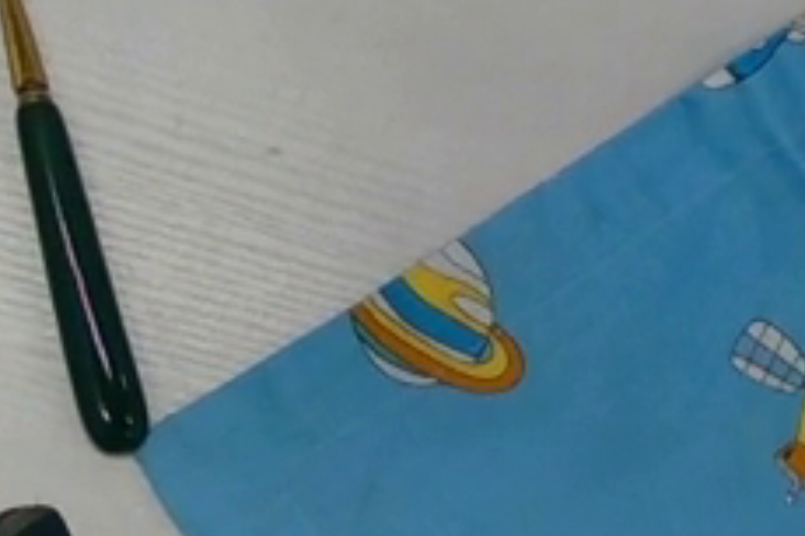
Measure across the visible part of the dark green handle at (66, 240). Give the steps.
True size ≈ 8.5 cm
Edge pixels: (28, 100), (125, 454)
Size in pixels = sqrt((125 - 28)^2 + (454 - 100)^2) = 367 px
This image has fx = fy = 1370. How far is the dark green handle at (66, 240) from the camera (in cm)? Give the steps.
Depth = focal length * true size / size in pixels = 1370 * 8.5 / 367 = 31.7 cm
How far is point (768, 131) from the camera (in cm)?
36.9
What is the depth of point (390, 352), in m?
0.340
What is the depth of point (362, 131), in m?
0.341
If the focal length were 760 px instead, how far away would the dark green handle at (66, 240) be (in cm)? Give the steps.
Depth = focal length * true size / size in pixels = 760 * 8.5 / 367 = 17.6 cm
